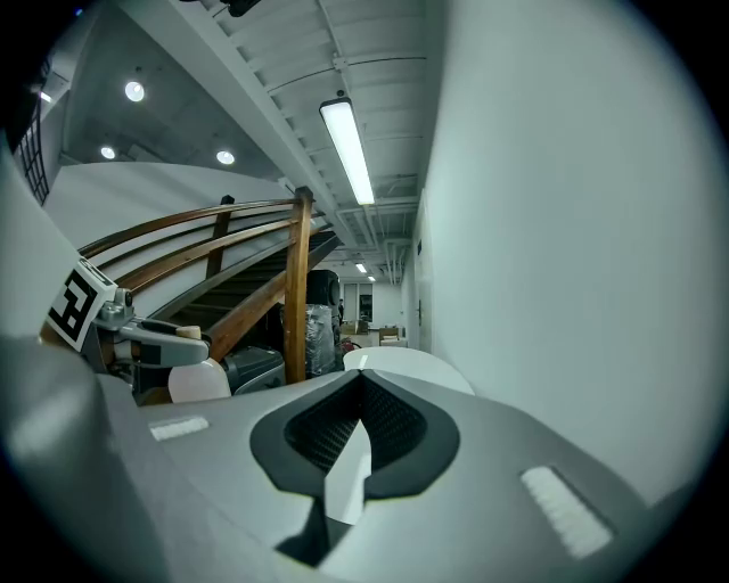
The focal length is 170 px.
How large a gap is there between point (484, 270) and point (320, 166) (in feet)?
5.955

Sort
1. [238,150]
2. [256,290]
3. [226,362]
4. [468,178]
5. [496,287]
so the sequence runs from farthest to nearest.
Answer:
[238,150]
[256,290]
[226,362]
[468,178]
[496,287]

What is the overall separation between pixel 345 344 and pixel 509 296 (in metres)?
2.491

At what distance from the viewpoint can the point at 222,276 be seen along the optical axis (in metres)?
0.784

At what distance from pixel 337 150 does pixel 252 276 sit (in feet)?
4.485

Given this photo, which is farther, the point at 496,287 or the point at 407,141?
the point at 407,141

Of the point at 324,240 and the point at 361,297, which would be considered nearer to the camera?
the point at 324,240

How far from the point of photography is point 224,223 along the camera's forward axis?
1897 mm

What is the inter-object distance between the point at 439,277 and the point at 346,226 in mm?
1895

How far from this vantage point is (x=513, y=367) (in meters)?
0.339

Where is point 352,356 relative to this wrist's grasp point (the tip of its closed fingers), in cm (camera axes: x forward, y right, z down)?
(92.6, -6.2, 35.9)

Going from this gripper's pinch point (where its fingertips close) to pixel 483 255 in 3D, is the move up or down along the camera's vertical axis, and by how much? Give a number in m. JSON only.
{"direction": "up", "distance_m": 0.172}

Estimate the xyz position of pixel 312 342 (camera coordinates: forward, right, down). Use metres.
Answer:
(1.837, -0.564, 0.572)

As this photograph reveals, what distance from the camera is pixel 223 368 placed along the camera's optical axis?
2.514 feet

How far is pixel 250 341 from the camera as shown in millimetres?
1530

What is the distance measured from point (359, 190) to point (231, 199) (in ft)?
6.191

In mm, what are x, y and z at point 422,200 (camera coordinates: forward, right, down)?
(1415, 525, -807)

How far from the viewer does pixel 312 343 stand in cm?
183.6

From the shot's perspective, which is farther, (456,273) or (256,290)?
(256,290)

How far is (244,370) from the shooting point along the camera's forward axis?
85.2cm

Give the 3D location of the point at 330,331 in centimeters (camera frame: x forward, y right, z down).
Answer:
(221.4, -42.9, 54.2)

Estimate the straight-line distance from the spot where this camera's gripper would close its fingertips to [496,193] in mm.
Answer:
587

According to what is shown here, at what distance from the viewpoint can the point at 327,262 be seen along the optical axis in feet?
12.270

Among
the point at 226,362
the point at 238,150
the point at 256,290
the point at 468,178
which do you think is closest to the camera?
the point at 468,178

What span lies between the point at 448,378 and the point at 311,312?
1531 mm

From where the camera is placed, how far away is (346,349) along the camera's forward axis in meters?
2.608

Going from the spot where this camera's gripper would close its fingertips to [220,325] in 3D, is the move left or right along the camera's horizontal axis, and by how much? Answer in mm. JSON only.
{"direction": "left", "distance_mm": 832}
